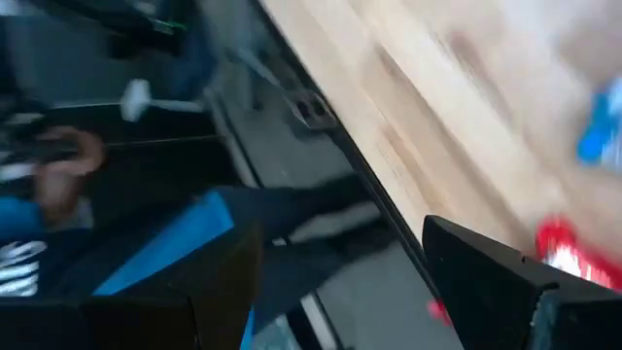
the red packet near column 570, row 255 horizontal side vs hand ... right
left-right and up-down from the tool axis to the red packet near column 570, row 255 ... 170 millimeters right, 76 millimeters down
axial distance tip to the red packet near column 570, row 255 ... 93 millimeters
